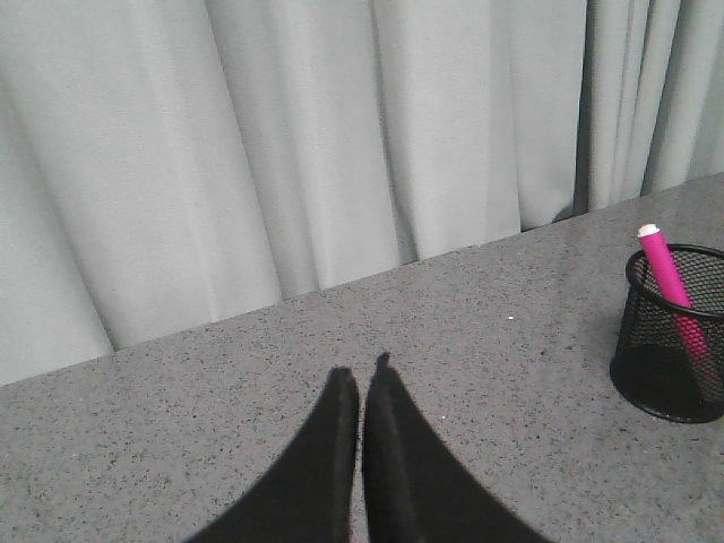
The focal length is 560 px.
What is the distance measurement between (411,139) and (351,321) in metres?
0.184

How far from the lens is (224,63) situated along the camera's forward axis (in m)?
0.453

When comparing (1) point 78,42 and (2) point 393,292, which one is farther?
(2) point 393,292

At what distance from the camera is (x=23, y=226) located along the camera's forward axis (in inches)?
16.92

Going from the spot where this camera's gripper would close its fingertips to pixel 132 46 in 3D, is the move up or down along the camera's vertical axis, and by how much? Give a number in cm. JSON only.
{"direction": "up", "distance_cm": 18.1}

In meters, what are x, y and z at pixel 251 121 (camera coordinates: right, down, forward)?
(-0.096, -0.110, 0.482)

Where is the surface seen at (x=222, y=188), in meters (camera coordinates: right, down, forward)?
(-0.118, -0.051, 0.469)

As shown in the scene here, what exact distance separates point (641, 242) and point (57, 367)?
1.580 feet

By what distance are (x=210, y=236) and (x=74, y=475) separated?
204mm

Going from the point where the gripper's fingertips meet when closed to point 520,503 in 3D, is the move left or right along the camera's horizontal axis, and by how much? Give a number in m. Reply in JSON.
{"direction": "right", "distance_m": 0.098}

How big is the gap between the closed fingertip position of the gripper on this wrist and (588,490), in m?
0.300

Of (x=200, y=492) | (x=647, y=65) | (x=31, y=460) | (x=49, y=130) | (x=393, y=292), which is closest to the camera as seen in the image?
(x=200, y=492)

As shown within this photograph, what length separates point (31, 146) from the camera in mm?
432

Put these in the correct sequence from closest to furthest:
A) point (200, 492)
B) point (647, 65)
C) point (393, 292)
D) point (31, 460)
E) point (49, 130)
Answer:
point (200, 492), point (31, 460), point (49, 130), point (393, 292), point (647, 65)

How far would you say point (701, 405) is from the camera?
38.7cm

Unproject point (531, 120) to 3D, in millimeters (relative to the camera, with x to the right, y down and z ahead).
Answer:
(183, -140, 611)

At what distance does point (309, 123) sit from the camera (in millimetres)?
474

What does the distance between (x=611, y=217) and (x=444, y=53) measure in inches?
11.63

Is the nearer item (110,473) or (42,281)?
(110,473)

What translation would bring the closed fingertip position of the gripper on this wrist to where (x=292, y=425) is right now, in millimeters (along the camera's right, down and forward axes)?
(-52, 98, 298)

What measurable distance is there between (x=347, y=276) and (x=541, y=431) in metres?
0.248

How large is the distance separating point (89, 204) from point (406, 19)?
310 mm

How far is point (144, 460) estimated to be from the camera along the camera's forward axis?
39.6cm

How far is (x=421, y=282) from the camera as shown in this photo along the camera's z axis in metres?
0.564

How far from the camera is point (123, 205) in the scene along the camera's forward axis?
18.72 inches

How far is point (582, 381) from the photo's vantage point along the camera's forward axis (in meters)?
0.432
